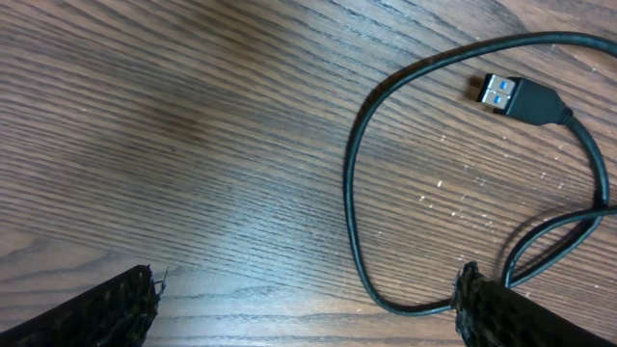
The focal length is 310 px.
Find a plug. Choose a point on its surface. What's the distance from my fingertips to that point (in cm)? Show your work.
Where the fingertips would meet: pixel (306, 285), depth ≈ 9.5 cm
Plug: pixel (522, 99), depth ≈ 12.7 cm
Ahead = object depth − fingertip depth = 12.7 − 9.5 = 3.2 cm
Right of the fingertips ≈ 8.8 cm
Down from the fingertips ≈ -6.4 cm
Distance = √(ahead² + right² + down²) = √(3.2² + 8.8² + (-6.4)²) = 11.3 cm
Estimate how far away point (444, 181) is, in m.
0.151
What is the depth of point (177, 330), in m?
0.171
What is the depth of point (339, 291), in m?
0.170
